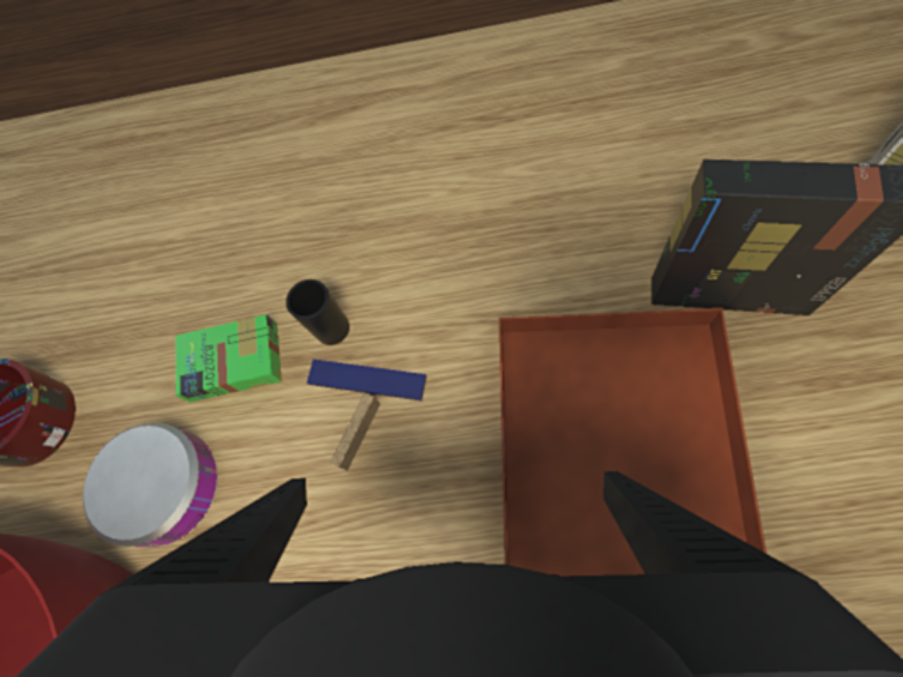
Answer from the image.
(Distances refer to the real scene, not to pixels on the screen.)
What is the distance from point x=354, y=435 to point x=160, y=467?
13.6 centimetres
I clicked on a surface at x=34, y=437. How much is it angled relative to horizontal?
89°
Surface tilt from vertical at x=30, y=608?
90°
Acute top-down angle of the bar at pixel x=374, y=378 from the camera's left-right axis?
10°
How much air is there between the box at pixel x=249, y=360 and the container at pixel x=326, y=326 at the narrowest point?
2.9 centimetres
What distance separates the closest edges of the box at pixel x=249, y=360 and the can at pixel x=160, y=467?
2.2 centimetres
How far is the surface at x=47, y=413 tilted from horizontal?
89°
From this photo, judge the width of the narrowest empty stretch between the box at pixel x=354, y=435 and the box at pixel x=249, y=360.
7.3 centimetres
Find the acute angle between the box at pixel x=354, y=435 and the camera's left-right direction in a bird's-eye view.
66°
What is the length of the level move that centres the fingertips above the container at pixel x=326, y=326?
19.8 centimetres
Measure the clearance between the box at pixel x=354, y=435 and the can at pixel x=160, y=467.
9.0 centimetres
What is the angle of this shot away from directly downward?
22°
